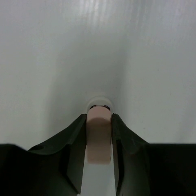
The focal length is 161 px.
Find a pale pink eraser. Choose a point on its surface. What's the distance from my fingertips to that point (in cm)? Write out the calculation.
Where the fingertips would meet: pixel (98, 118), depth ≈ 14.9 cm
Pale pink eraser: pixel (99, 139), depth ≈ 13.3 cm
Forward = object depth − fingertip depth = 13.3 − 14.9 = -1.6 cm
Right of the fingertips ≈ 0.1 cm
Down from the fingertips ≈ 1.6 cm
Total distance = √(forward² + right² + down²) = √((-1.6)² + 0.1² + 1.6²) = 2.3 cm
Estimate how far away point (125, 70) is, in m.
0.152
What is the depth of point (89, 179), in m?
0.197
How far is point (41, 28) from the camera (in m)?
0.135
